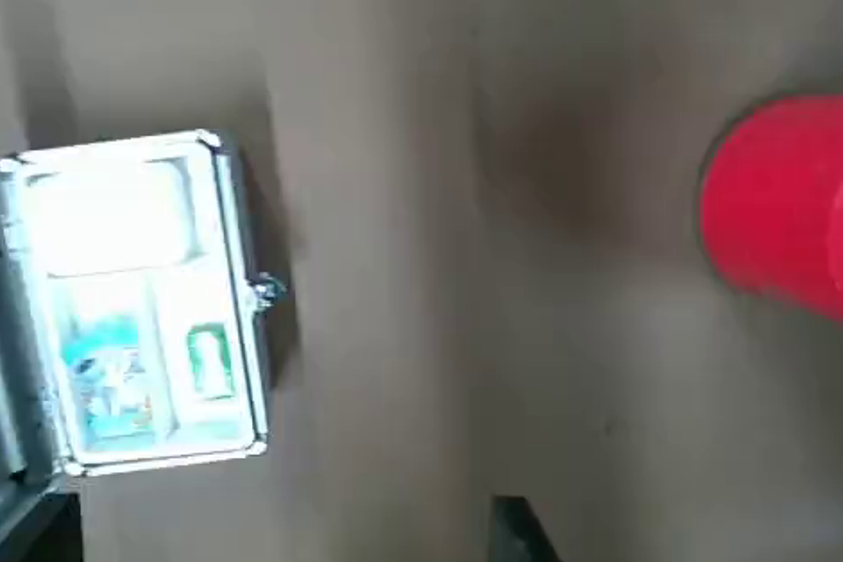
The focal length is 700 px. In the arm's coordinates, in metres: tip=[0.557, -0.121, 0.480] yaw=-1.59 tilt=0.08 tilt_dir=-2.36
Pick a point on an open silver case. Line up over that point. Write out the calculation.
Open silver case: at (126, 308)
Where the gripper would land: (296, 242)
Gap right in the picture ≈ -0.133 m
Gap up in the picture ≈ -0.039 m
Picture right, in the arm's axes = (cos(yaw), sin(yaw)) = (cos(-1.59), sin(-1.59)) = (-0.019, -1.000)
Picture up, in the arm's axes = (-sin(yaw), cos(yaw)) = (1.000, -0.019)
Move = gap right * picture right + gap up * picture up = -0.133 * (-0.019, -1.000) + (-0.039) * (1.000, -0.019) = (-0.036, 0.134) m
Target = tip + move = (0.557, -0.121) + (-0.036, 0.134) = (0.521, 0.013) m
Length of the move = sqrt((-0.036)^2 + 0.134^2) = 0.139 m
Lined up to begin with (within 0.02 m)? 0.139 >= 0.02, so no
